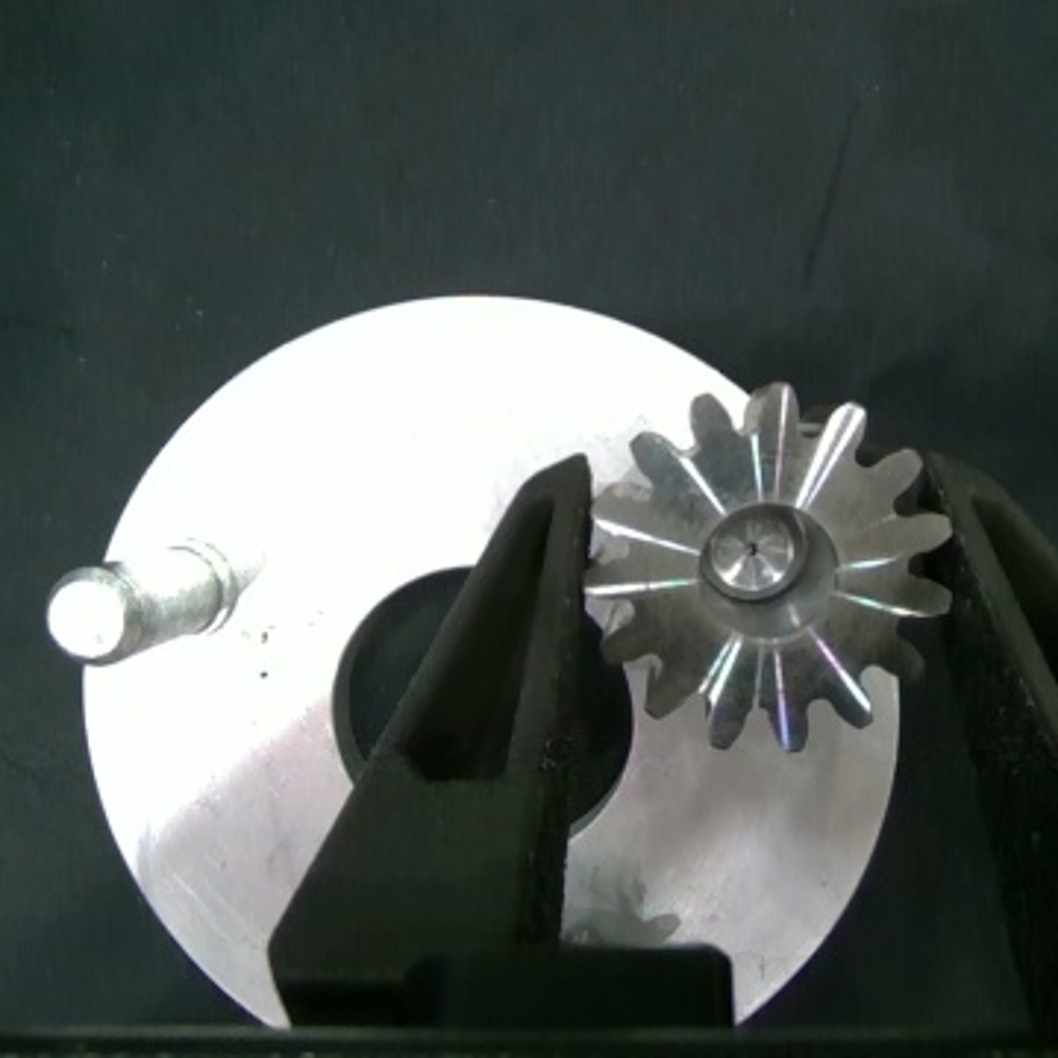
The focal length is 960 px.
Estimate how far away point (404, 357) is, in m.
0.150
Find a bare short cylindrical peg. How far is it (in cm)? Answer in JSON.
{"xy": [139, 603], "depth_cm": 13.1}
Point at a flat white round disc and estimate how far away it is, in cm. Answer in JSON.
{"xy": [304, 471], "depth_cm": 15.3}
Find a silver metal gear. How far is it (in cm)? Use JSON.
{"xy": [756, 565], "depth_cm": 10.6}
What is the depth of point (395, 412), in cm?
15.1
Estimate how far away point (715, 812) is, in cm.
15.7
